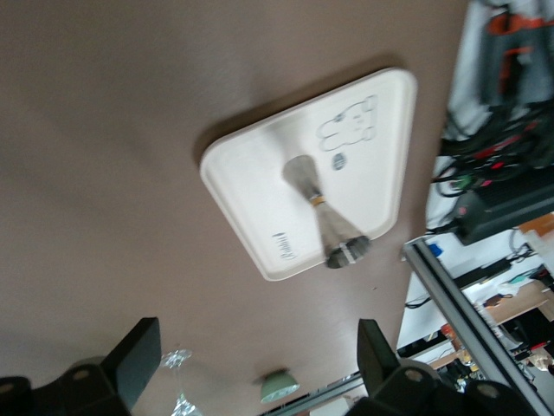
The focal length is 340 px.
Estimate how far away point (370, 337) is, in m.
0.131
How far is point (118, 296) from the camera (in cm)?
43.8
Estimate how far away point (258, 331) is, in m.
0.726
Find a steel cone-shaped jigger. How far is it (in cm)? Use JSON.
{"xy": [344, 243], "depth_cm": 29.0}
